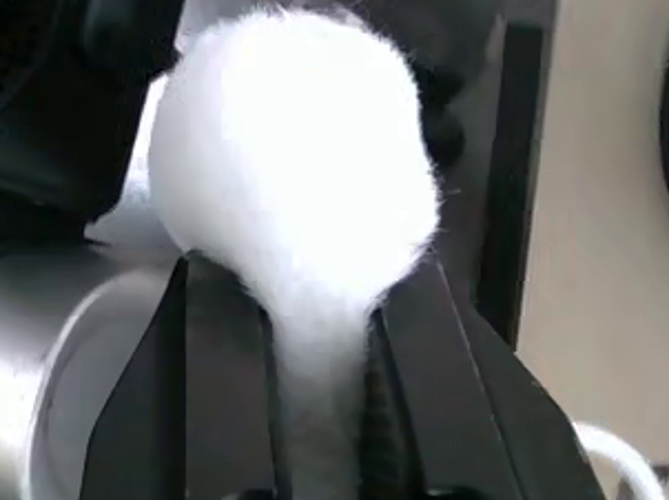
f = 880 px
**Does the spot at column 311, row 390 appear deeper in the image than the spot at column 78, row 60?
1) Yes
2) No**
2)

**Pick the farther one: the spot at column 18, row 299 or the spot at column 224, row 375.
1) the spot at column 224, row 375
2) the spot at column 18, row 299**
2)

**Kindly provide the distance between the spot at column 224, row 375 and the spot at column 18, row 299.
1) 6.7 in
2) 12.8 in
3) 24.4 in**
1)

